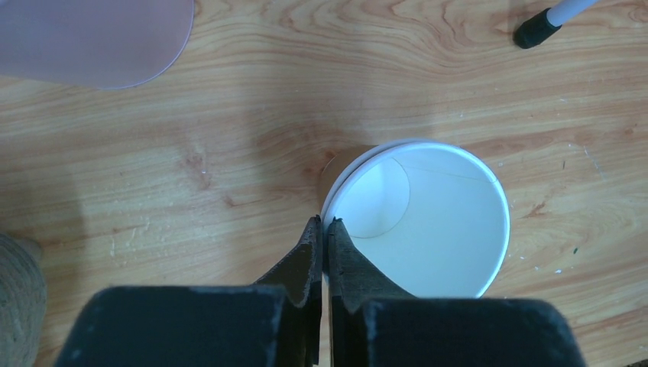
How far forward of the tool tip is the kraft cup located at (413, 193), along the tool axis?
a: 4.2 cm
b: 7.8 cm
a
Sideways, where's the kraft cup located at (413, 193) compared to the fingertips?
a: right: 5.1 cm
b: left: 5.1 cm
a
